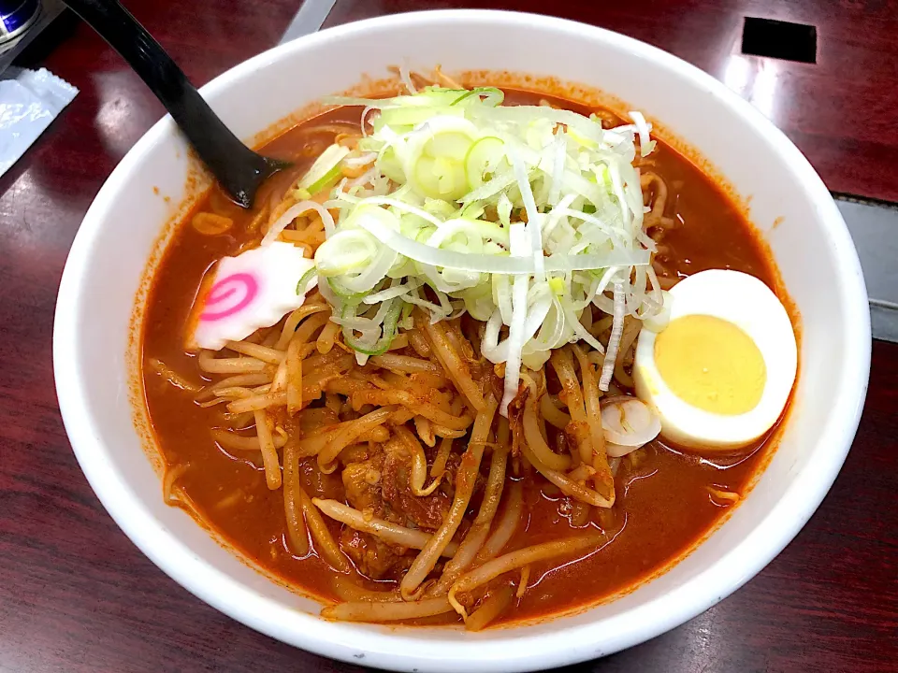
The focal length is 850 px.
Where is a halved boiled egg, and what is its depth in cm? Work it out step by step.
Position in the image: (717, 361)
Edges: (693, 447), (742, 273)
Apparent span = sqrt((742 - 693)^2 + (447 - 273)^2) = 181 px
Physical span: about 5.3 cm
Depth = focal length * physical span / apparent span = 850 * 5.3 / 181 = 24.9 cm
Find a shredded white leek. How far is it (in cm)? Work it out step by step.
Position in the image: (485, 223)
Edges: (295, 207), (651, 243)
Apparent span = sqrt((651 - 295)^2 + (243 - 207)^2) = 358 px
Physical span: about 10.0 cm
Depth = focal length * physical span / apparent span = 850 * 10.0 / 358 = 23.7 cm
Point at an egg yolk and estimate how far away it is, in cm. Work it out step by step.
Position in the image: (711, 365)
Edges: (660, 333), (760, 396)
Apparent span = sqrt((760 - 660)^2 + (396 - 333)^2) = 118 px
Physical span: about 3.5 cm
Depth = focal length * physical span / apparent span = 850 * 3.5 / 118 = 25.2 cm
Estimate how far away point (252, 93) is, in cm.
28.6
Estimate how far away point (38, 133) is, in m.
0.329
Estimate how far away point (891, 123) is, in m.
0.322
